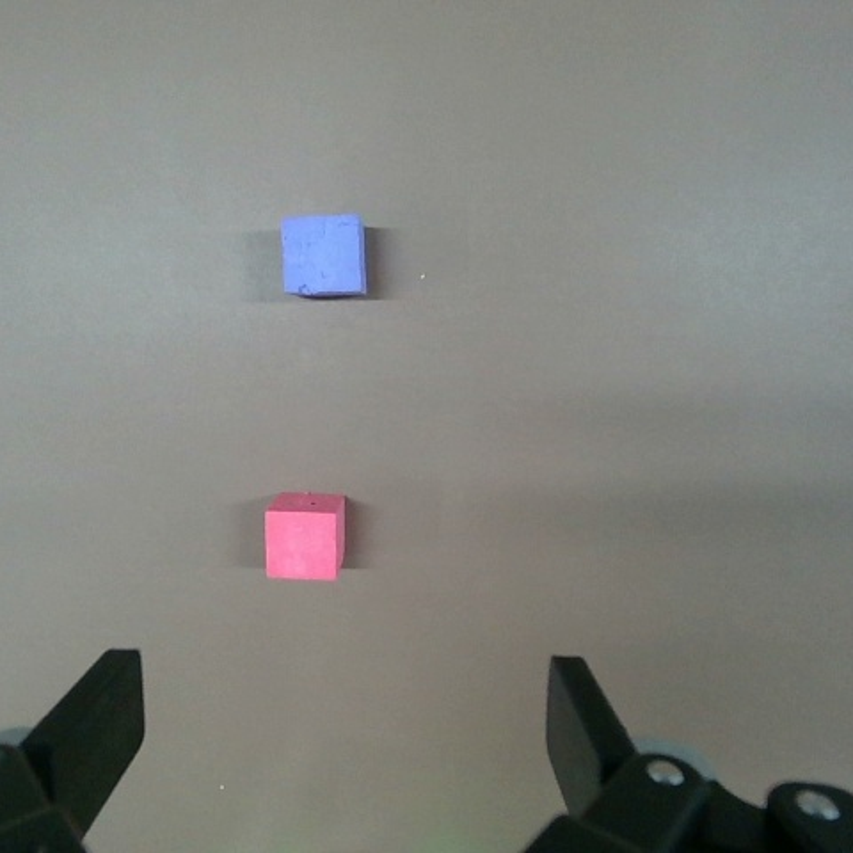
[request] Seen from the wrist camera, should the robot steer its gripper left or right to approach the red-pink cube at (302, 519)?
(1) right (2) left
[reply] (2)
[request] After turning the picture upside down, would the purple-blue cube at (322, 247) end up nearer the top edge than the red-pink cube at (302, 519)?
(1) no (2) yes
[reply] (1)
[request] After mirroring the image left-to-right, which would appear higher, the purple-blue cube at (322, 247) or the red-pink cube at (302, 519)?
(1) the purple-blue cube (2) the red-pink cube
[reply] (1)
